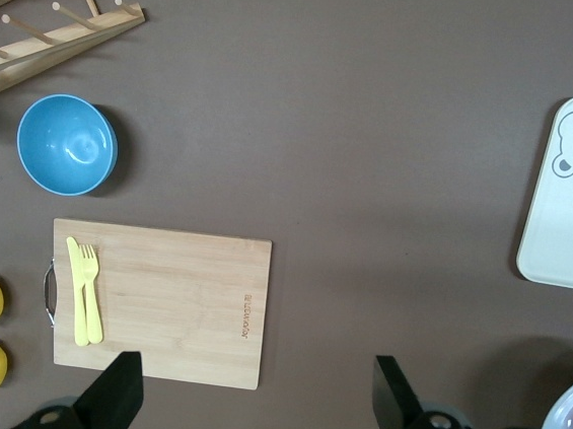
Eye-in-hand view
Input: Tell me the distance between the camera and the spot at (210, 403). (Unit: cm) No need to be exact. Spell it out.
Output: Sixty-two centimetres
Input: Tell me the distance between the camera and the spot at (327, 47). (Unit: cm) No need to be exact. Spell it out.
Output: Fifty-five centimetres
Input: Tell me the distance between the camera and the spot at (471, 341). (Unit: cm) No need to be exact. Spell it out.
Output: Fifty-nine centimetres
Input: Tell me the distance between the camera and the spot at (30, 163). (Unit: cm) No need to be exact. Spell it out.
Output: Fifty-four centimetres
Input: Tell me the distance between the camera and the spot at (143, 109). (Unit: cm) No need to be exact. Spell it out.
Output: Fifty-seven centimetres
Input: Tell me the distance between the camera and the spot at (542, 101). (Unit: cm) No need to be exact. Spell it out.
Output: Fifty-five centimetres
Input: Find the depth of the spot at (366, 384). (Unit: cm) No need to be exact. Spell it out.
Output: Sixty-one centimetres
